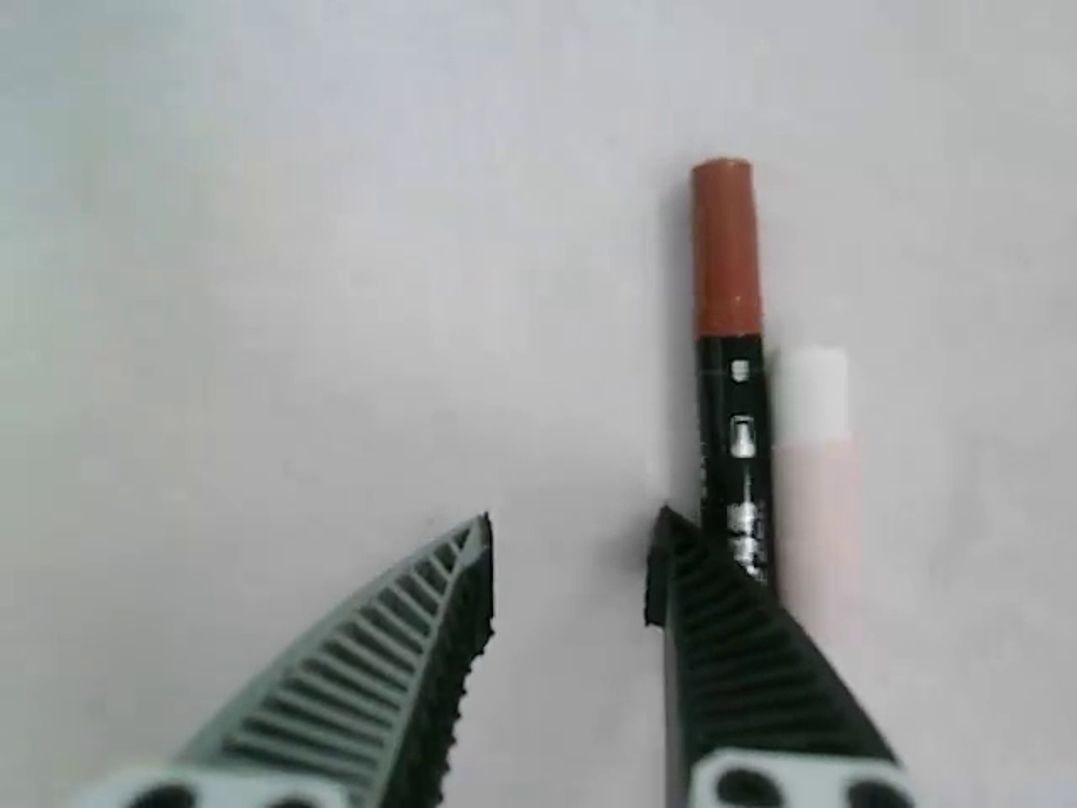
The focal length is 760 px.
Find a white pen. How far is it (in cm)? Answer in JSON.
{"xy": [817, 455], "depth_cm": 13.6}
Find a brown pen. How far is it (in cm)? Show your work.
Pixel: (729, 255)
Edge pixels: (696, 377), (764, 374)
Span in the image = sqrt((764 - 696)^2 + (377 - 374)^2) = 68 px
Actual span ≈ 1.2 cm
Depth = focal length * actual span / span in the image = 760 * 1.2 / 68 = 13.4 cm
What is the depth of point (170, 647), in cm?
16.9
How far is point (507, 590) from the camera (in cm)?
15.4
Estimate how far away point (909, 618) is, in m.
0.141
